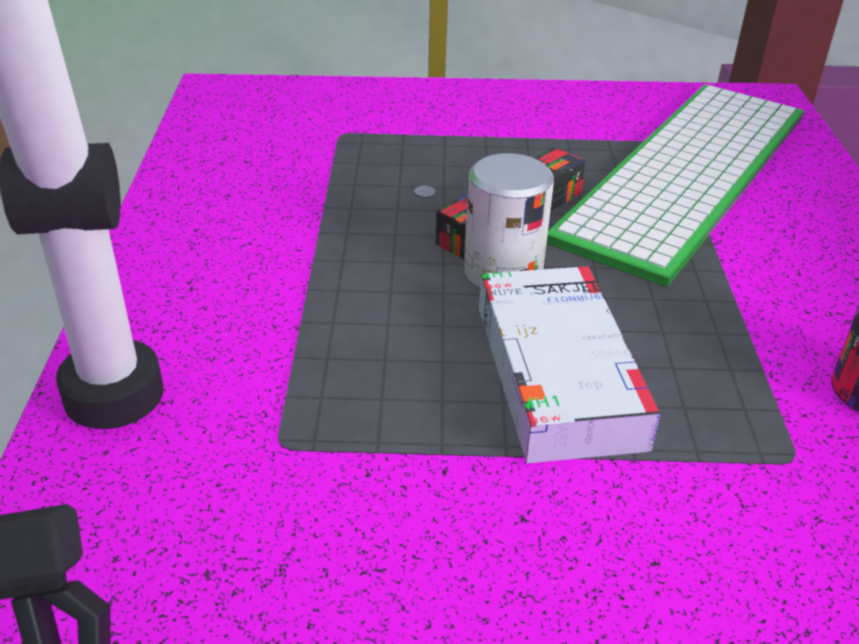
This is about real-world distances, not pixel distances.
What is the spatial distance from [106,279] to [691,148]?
2.232ft

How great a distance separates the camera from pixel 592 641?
0.587 meters

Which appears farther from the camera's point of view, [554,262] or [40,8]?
[554,262]

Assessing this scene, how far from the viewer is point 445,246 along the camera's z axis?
92.2 centimetres

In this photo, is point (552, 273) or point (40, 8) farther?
point (552, 273)

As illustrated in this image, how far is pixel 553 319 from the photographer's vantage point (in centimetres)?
77.5

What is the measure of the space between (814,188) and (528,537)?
60.5cm

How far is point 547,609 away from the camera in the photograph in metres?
0.605

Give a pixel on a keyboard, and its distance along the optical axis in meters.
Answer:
[676,184], 1.004 meters

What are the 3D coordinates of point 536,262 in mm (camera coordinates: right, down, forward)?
(97, -54, 855)

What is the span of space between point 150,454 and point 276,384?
0.379 ft

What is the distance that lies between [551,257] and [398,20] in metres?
2.944

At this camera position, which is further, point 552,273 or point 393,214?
point 393,214

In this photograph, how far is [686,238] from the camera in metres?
0.920

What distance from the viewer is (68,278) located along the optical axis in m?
0.651

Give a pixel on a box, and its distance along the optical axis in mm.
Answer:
[564, 366], 729 mm

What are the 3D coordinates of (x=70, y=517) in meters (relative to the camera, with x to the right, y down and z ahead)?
(-0.148, 0.080, 0.389)

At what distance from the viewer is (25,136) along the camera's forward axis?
1.880 ft

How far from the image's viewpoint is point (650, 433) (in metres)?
0.702
